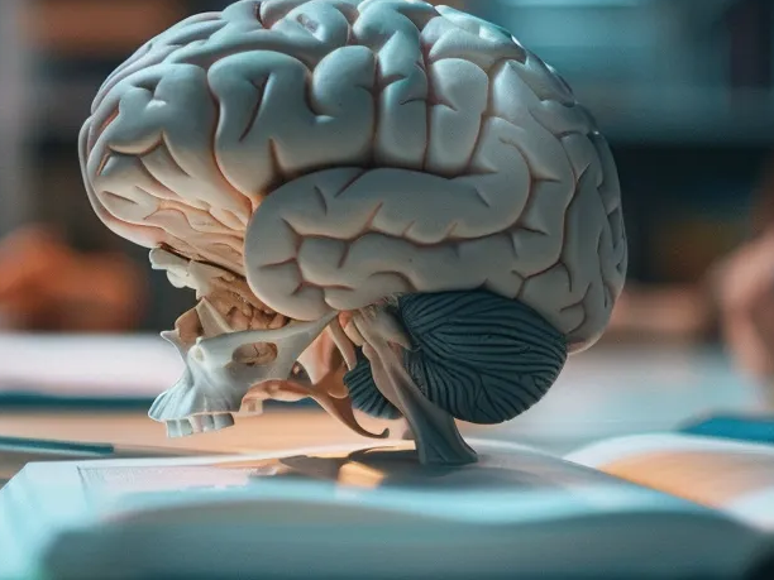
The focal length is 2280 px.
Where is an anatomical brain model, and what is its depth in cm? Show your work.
Pixel: (361, 214)
Endpoints: (94, 114), (610, 305)
Size in pixels = √((610 − 94)² + (305 − 114)²) = 550 px
Real size ≈ 14.0 cm
Distance from the camera = focal length × real size ÷ size in pixels = 2280 × 14.0 ÷ 550 = 58.0 cm
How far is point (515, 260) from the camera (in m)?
0.578
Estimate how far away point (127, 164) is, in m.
0.578
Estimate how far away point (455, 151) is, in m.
0.577
